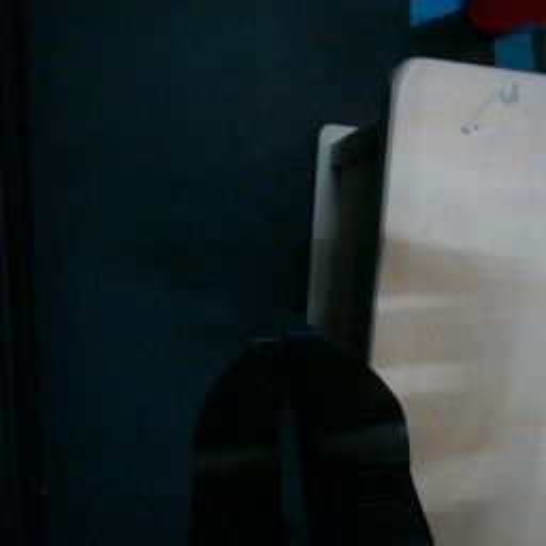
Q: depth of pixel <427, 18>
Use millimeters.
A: 209 mm
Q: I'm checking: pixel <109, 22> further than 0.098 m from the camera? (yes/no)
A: Yes
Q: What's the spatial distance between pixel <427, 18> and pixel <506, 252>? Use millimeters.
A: 150 mm
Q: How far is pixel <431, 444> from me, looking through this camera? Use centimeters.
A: 12.5 cm
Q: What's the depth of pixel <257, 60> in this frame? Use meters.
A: 0.204 m
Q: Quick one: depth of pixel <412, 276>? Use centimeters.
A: 11.4 cm
